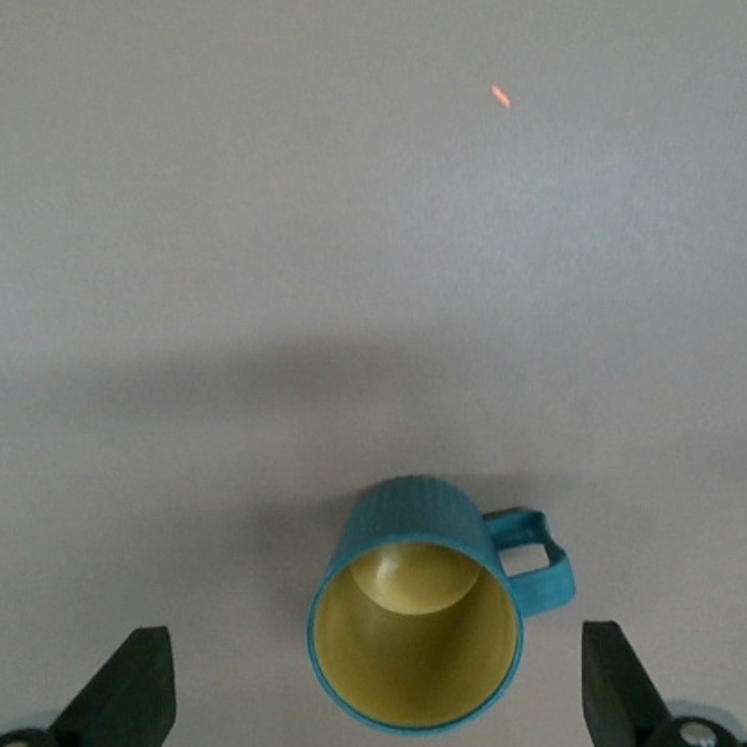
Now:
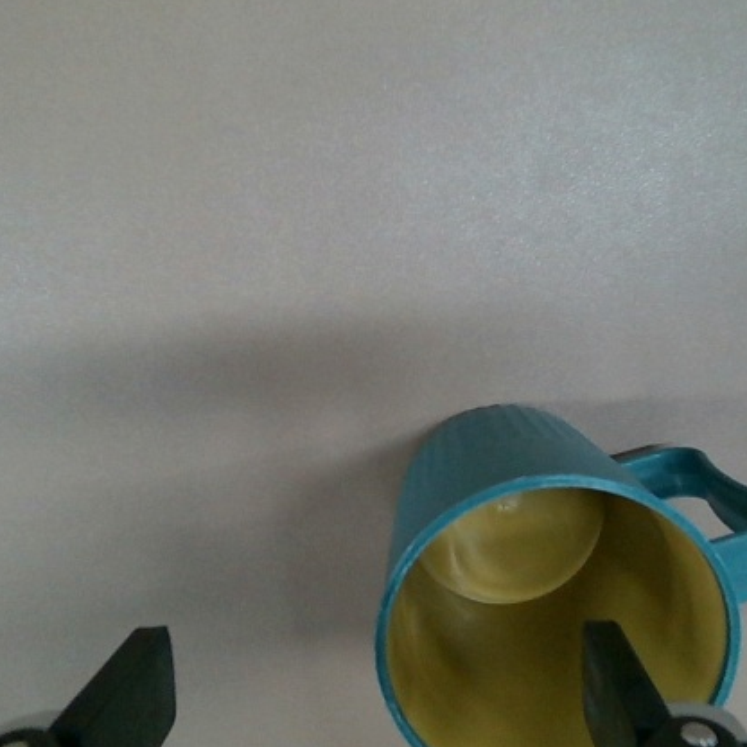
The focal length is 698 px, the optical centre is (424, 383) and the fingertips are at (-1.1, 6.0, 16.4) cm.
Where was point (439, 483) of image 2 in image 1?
[368, 526]
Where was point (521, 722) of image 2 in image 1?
[403, 688]
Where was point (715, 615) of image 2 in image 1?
[512, 635]
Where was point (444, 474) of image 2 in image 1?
[372, 520]
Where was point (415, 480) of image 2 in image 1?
[354, 520]
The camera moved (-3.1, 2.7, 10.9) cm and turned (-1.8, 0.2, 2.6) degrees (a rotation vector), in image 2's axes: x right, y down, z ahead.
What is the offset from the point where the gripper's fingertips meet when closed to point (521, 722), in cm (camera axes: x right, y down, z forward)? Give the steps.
Same point in image 1: (403, 688)
Lens distortion: small
Without the rotation = (403, 688) rotated by (1.8, -0.2, -2.6) degrees = (414, 663)
Shift in x = 414 - 521 = -107 px
Pixels from centre = 414 - 424 = -10 px
Depth = (focal length * move right - pixels from centre * move ahead) / shift = (698 * (-3.1) - (-10) * 10.9) / (-107) = (-2163.8 - (-109)) / (-107) = -2054.8 / (-107) = 19.2 cm
Right of the camera = (x - centre x) * depth / focal length = (521 - 424) * 19.2 / 698 = 2.7 cm
Down from the camera = (y - centre y) * depth / focal length = (722 - 383) * 19.2 / 698 = 9.3 cm
Offset = (right, down, depth) - fingertips = (2.7, 9.3, 19.2) - (-1.1, 6.0, 16.4) = (3.8, 3.3, 2.8) cm
Between the fingers? no
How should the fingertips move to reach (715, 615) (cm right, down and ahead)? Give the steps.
Same point in image 1: (512, 635)
Lens distortion: small
Without the rotation = (512, 635) rotated by (1.8, -0.2, -2.6) degrees = (519, 606)
Shift in x = 519 - 715 = -196 px
Pixels from centre = 519 - 424 = 95 px
Depth = (focal length * move right - pixels from centre * move ahead) / shift = (698 * (-3.1) - 95 * 10.9) / (-196) = (-2163.8 - 1035.5) / (-196) = -3199.3 / (-196) = 16.3 cm
Right of the camera = (x - centre x) * depth / focal length = (715 - 424) * 16.3 / 698 = 6.8 cm
Down from the camera = (y - centre y) * depth / focal length = (615 - 383) * 16.3 / 698 = 5.4 cm
Offset = (right, down, depth) - fingertips = (6.8, 5.4, 16.3) - (-1.1, 6.0, 16.4) = (7.9, -0.6, -0.1) cm
Between the fingers? no
